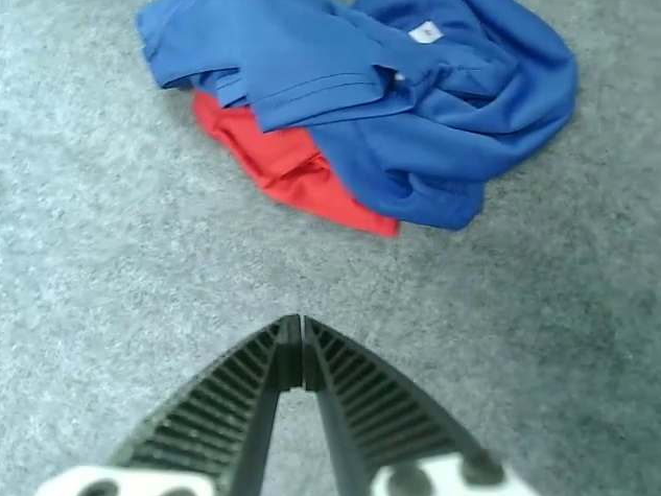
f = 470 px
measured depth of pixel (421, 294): 285 millimetres.
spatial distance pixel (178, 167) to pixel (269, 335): 216 millimetres.
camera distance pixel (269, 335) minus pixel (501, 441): -139 millimetres.
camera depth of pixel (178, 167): 312 millimetres.
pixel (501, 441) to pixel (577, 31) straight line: 260 millimetres.
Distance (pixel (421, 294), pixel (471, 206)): 61 millimetres.
